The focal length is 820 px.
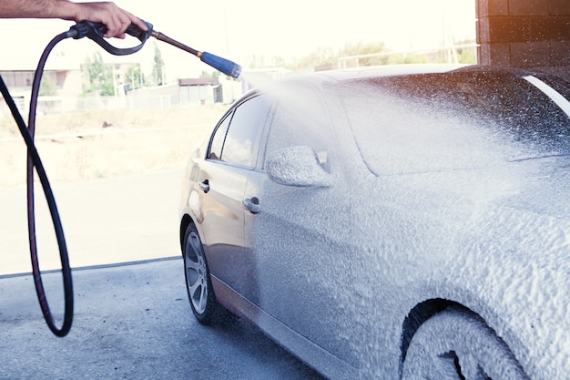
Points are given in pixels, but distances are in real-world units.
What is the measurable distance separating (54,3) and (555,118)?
221 centimetres

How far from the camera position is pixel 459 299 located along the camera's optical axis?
2.43 metres

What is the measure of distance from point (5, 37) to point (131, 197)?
211 ft

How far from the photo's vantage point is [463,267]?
2445 mm

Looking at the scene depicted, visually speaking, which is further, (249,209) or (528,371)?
(249,209)

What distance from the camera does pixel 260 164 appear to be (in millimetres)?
4281

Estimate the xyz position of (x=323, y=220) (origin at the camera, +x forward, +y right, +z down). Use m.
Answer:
(3.31, 0.16, 0.13)

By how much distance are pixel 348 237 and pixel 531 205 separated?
2.59 feet

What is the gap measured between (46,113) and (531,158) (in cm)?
5490

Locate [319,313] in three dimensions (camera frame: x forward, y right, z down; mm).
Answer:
(3312, 139, 499)

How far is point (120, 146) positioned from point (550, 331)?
121ft

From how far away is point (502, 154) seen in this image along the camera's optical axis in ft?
10.7

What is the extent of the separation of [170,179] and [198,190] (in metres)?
12.9

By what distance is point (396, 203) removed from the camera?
2918 millimetres

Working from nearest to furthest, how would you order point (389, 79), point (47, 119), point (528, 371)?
point (528, 371), point (389, 79), point (47, 119)

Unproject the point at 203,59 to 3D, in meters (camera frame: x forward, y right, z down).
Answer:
(4.04, -0.40, -0.64)

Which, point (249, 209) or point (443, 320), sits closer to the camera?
point (443, 320)

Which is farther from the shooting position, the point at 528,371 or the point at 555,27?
the point at 555,27

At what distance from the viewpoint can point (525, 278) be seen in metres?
2.23

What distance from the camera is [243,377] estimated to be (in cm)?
446

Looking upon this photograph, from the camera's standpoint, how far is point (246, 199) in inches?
166

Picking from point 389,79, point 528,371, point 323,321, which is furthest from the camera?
point 389,79

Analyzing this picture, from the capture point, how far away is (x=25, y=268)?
8391 millimetres
